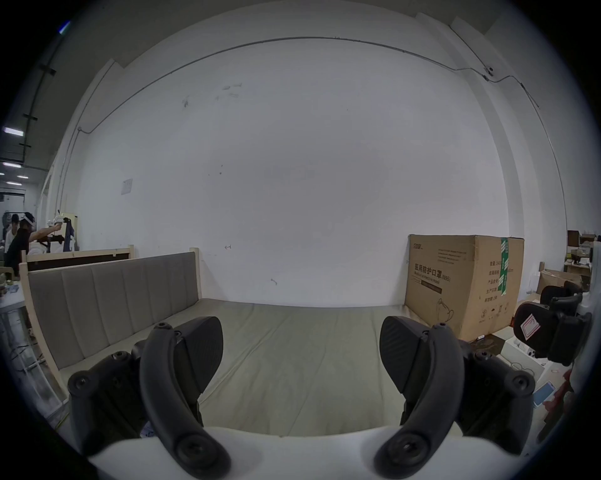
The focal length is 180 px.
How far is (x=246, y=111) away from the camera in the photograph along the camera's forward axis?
115.9 cm

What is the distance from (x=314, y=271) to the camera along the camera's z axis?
1152mm

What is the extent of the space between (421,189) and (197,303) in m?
1.811

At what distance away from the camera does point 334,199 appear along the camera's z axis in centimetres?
113.3

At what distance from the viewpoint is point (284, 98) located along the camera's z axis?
1136 millimetres

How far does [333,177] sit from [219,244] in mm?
920

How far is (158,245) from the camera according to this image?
1241mm

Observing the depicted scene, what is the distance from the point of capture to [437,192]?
1.067 metres

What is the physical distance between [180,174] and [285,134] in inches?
36.52

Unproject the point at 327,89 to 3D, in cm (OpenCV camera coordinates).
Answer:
(22.1, -124.9, 110.9)

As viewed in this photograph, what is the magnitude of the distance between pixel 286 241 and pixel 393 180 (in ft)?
2.820

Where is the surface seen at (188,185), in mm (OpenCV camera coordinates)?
(-900, -445, 1205)

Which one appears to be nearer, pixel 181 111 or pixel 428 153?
pixel 428 153

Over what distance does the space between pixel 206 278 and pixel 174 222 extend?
0.542 meters

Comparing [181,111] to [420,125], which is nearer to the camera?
[420,125]

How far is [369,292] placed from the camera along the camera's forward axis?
1.128 meters

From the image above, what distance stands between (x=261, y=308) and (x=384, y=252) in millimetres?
894

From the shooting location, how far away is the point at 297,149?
1141mm

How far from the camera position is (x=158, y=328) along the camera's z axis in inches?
2.32

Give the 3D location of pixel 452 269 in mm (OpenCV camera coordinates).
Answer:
(714, 137, 634)
